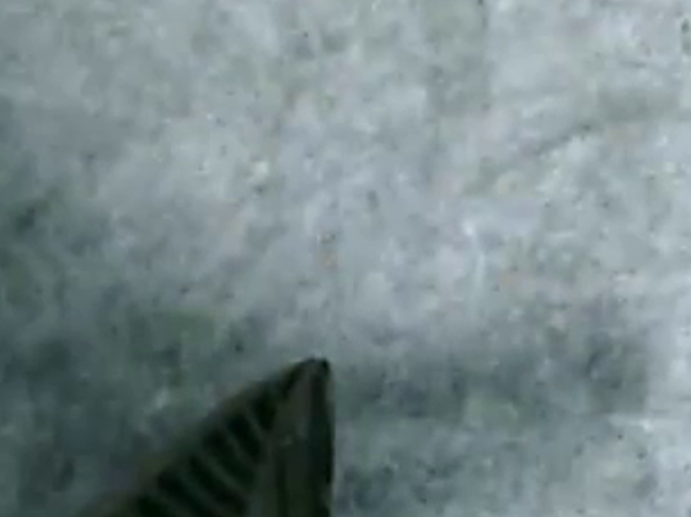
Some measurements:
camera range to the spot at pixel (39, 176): 15.2 cm
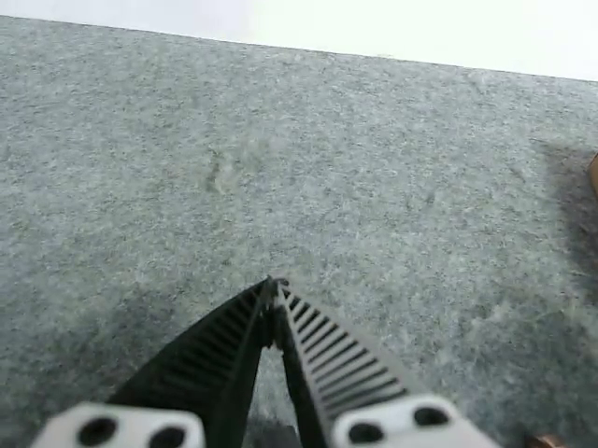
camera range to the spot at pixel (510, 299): 23.1 cm
